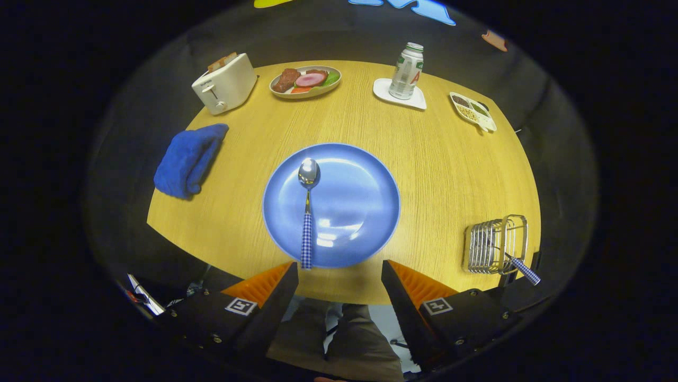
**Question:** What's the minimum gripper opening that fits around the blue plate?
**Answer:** Maybe 20.2 centimeters.

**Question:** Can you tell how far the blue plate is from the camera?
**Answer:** That's 26.0 centimeters.

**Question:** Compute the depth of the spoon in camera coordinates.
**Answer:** I'd estimate 24.4 centimeters.

